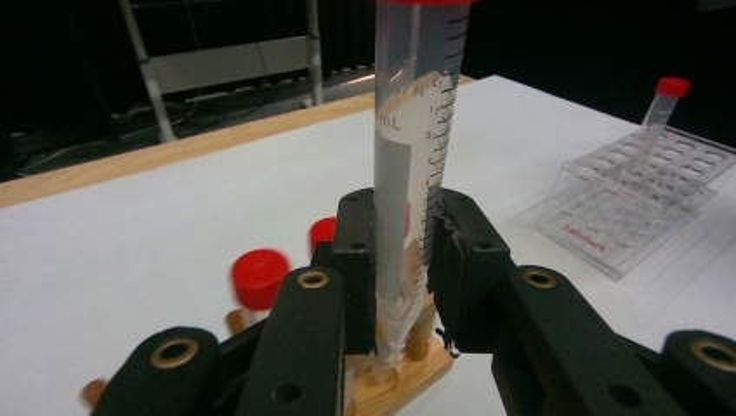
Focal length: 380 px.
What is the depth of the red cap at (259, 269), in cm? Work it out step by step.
Physical span ≈ 2.1 cm
Edges: (243, 303), (270, 249)
Span in pixels = √((270 − 243)² + (303 − 249)²) = 60 px
Depth = focal length × physical span ÷ span in pixels = 380 × 2.1 ÷ 60 = 13.3 cm
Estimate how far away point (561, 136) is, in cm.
51.5
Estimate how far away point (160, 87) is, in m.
1.58
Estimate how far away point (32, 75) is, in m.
1.41
